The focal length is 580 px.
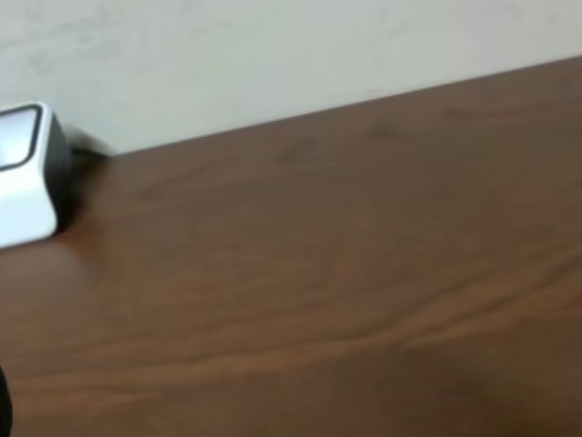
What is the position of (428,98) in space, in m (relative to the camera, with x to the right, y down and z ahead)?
(0.142, -0.123, 0.588)

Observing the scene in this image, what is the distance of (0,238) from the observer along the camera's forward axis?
19.28 inches

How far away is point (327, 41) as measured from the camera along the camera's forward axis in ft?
1.885

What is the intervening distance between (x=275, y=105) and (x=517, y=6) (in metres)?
0.264

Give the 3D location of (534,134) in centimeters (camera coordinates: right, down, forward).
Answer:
(20.9, -7.2, 48.8)

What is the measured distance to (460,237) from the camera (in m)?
0.394

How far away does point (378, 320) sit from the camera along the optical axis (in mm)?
344

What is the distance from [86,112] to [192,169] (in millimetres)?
139

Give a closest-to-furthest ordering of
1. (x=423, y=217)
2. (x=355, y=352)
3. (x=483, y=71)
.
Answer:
1. (x=355, y=352)
2. (x=423, y=217)
3. (x=483, y=71)

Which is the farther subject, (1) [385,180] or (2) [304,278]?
(1) [385,180]

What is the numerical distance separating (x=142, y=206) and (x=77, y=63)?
0.174m

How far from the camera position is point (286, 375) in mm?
322

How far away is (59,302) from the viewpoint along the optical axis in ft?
1.382

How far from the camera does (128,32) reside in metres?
0.555

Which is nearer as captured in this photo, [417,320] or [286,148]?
[417,320]

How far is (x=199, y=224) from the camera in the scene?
473mm

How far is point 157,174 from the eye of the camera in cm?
56.4

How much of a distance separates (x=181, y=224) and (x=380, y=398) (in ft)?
0.794

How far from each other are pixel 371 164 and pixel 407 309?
183mm

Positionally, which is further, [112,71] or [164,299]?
[112,71]

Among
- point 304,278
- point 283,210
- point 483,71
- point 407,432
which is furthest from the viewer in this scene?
point 483,71

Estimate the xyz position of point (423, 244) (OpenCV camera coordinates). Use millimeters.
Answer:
(90, 17, 394)

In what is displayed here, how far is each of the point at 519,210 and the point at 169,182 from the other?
1.017 feet
